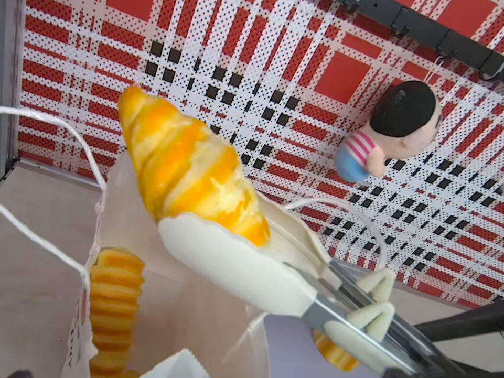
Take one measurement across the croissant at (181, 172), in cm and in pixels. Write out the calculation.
Real size ≈ 5.1 cm
Edge pixels: (140, 192), (232, 148)
Apparent size = √((232 − 140)² + (192 − 148)²) = 102 px
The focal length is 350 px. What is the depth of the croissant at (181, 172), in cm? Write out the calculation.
Depth = focal length × real size ÷ apparent size = 350 × 5.1 ÷ 102 = 17.5 cm
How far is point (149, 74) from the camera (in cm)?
60.3
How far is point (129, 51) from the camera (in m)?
0.581
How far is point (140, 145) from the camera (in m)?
0.177
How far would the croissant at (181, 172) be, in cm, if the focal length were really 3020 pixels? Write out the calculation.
Depth = focal length × real size ÷ apparent size = 3020 × 5.1 ÷ 102 = 151.0 cm
